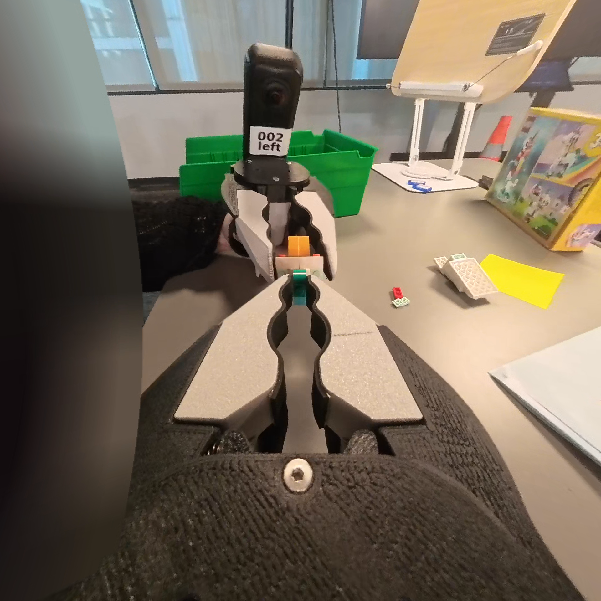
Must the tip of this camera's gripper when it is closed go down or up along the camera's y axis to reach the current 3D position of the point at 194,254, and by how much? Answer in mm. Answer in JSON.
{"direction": "up", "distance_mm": 44}

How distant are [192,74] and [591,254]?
3075 millimetres

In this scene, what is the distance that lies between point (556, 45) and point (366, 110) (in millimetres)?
1589

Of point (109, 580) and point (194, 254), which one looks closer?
point (109, 580)

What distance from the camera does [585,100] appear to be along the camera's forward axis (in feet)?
8.366

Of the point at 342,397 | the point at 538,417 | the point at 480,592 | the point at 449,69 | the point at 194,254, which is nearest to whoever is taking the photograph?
the point at 480,592

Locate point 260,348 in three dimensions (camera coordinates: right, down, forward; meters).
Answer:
(-0.014, 0.016, 0.086)

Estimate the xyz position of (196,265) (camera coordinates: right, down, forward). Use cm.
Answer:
(-13.4, -4.5, 32.6)

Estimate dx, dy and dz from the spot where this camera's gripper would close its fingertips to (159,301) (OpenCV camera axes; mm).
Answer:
(-157, 15, 129)

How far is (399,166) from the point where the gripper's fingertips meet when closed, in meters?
0.669

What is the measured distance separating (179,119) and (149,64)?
422 mm

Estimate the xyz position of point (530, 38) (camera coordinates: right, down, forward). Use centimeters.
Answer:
(33.0, -37.6, 36.2)

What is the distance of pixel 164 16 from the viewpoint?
6.679 ft

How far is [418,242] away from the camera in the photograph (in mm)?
366

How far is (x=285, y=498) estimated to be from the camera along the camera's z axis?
0.047 metres

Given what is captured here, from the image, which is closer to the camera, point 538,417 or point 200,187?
point 538,417

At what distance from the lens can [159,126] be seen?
2.437 m

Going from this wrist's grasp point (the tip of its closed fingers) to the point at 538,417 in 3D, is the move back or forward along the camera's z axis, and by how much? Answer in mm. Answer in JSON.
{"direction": "forward", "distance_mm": 22}

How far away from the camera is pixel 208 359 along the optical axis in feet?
0.269

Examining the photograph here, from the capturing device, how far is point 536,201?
0.364 metres

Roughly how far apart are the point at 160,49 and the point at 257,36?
0.835 m

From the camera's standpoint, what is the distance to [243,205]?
20.2 centimetres

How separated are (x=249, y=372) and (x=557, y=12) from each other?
1.966ft

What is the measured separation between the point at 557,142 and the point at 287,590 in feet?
1.722

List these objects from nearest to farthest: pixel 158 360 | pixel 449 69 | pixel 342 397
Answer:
pixel 342 397, pixel 158 360, pixel 449 69

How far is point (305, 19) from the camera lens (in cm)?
209.6

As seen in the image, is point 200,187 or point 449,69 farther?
point 449,69
